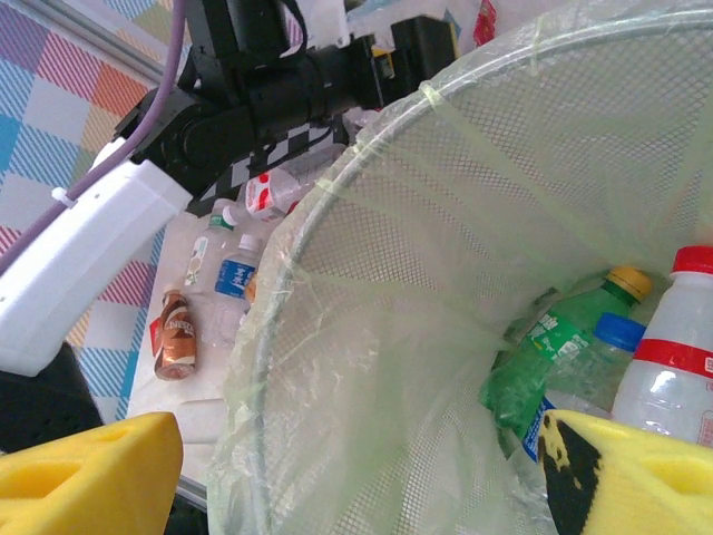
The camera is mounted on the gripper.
Looking through the camera, the surface at (255,411) is about 197 mm away.
Along the camera's viewing axis, the surface at (684,485) is 70 mm out.
Of the surface at (193,261) and the surface at (315,100), the lower depth value goes to the surface at (315,100).
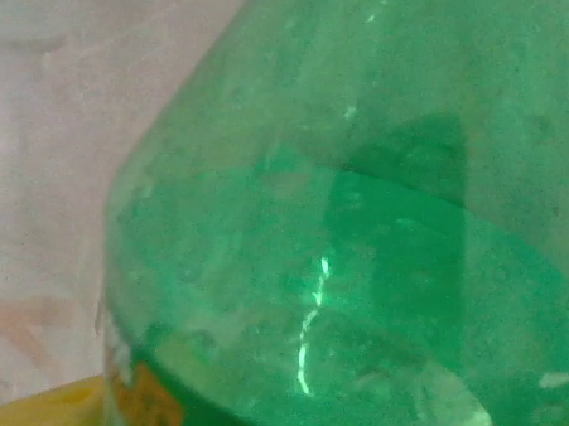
Looking through the camera, the surface at (6,412) is about 75 mm away.
Along the camera's viewing axis, the surface at (97,228) is 118 mm out.
Of the surface at (66,338) and the surface at (106,76), the lower depth value goes to the surface at (106,76).
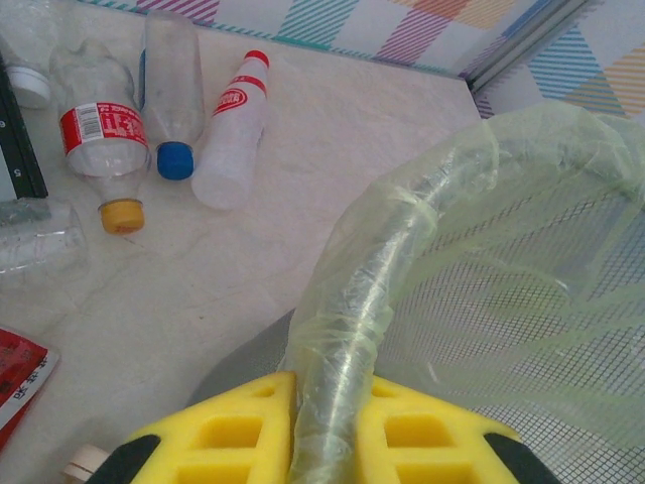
Looking through the camera, the surface at (199,328) is about 336 mm away.
Along the camera's viewing axis, the surface at (431,444) is 70 mm out.
Of the surface at (15,419) and the surface at (83,59), the lower depth value goes to the surface at (15,419).
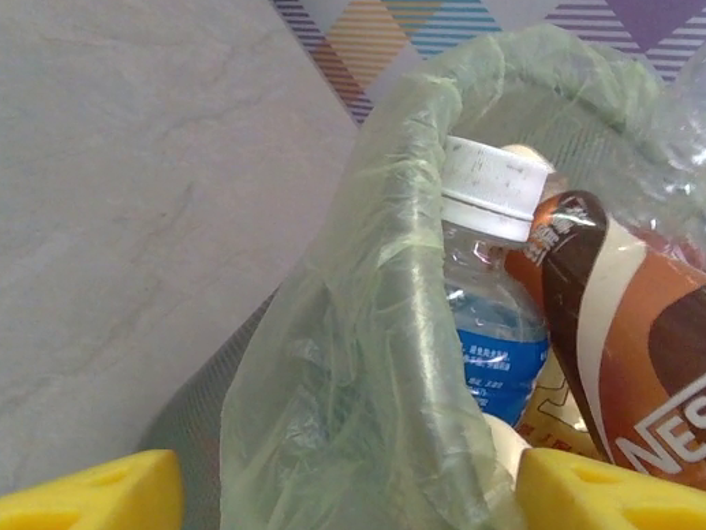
Looking through the camera, the surface at (34,328) is about 317 mm away.
Along the camera's viewing axis, the surface at (516,202) is 139 mm out.
Of the surface at (570,226) and the surface at (0,486), the lower depth value goes to the surface at (570,226).
